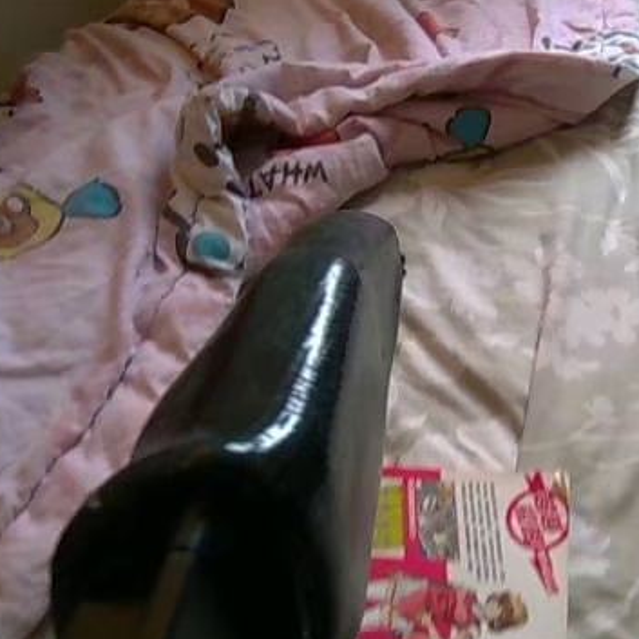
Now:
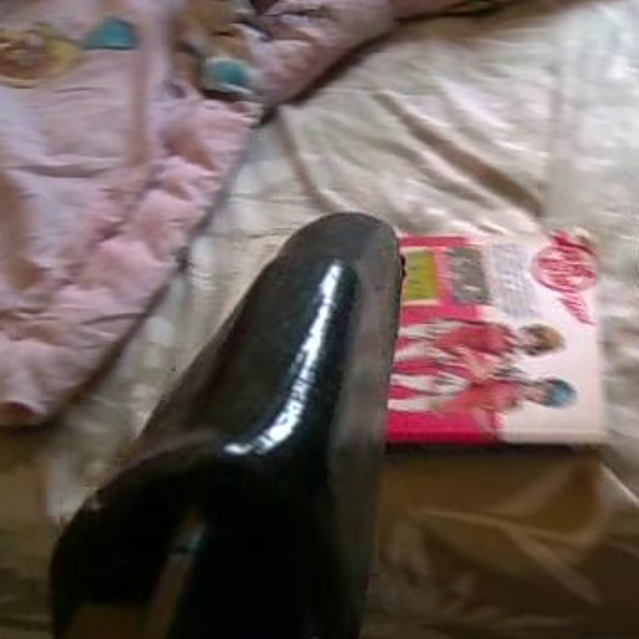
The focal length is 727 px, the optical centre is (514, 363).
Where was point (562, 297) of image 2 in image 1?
[531, 557]
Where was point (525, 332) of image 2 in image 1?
[491, 600]
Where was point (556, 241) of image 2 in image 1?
[530, 485]
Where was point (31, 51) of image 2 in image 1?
[10, 217]
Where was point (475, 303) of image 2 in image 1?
[442, 558]
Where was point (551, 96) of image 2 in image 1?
[541, 274]
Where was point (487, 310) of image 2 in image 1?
[455, 568]
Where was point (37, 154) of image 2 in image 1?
[2, 354]
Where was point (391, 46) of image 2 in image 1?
[384, 197]
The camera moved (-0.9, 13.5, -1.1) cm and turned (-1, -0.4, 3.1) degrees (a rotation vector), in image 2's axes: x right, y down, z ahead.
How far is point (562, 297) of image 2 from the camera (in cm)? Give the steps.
In image 1: (531, 557)
Lens distortion: small
Corrected for the turn = (531, 557) rotated by (1, 0.4, -3.1) degrees = (546, 542)
Shift in y = 542 - 297 = 245 px
Pixels from centre = 542 - 363 = 179 px
Depth = (focal length * move down - pixels from centre * move ahead) / shift = (727 * 13.5 - 179 * (-1.1)) / 245 = (9814.5 - (-196.9)) / 245 = 10011.4 / 245 = 40.9 cm
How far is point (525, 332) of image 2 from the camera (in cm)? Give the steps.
In image 1: (491, 600)
Lens distortion: small
Corrected for the turn = (491, 600) rotated by (1, 0.4, -3.1) degrees = (509, 587)
Shift in y = 587 - 332 = 255 px
Pixels from centre = 587 - 363 = 224 px
Depth = (focal length * move down - pixels from centre * move ahead) / shift = (727 * 13.5 - 224 * (-1.1)) / 255 = (9814.5 - (-246.4)) / 255 = 10060.9 / 255 = 39.5 cm
